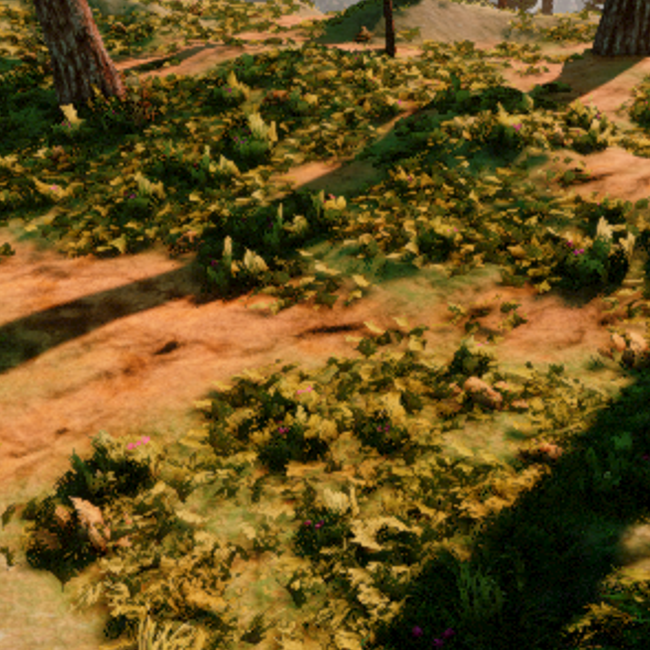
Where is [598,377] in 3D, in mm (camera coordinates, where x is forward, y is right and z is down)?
(5807, 2372, 461)

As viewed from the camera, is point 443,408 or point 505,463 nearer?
point 505,463

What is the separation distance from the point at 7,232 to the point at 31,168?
203 centimetres

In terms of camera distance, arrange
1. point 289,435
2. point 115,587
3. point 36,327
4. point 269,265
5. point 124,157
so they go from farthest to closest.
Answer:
point 124,157, point 269,265, point 36,327, point 289,435, point 115,587

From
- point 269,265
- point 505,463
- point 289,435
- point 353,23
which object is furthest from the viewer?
point 353,23

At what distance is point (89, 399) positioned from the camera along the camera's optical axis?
6.61m

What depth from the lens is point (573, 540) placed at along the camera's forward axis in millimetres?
4029

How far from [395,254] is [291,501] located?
12.5ft

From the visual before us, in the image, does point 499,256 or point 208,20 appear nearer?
point 499,256

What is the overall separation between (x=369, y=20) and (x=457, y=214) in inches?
446

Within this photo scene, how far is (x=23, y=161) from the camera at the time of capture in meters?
11.9

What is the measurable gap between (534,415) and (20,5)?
18.1 metres

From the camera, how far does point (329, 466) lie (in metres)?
5.26

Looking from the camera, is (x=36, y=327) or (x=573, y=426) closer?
(x=573, y=426)

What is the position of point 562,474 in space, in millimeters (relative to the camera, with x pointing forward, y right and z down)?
(4661, 1673, 1052)

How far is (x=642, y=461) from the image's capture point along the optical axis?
4.38 meters

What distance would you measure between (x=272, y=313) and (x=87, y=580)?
3721mm

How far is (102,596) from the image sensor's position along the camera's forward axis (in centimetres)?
438

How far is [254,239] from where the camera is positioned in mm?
9103

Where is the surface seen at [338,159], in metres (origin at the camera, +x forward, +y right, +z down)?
(10.85, 0.28, -2.36)

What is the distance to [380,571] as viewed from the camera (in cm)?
401

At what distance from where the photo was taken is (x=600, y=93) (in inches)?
535

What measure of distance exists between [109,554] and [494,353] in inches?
140
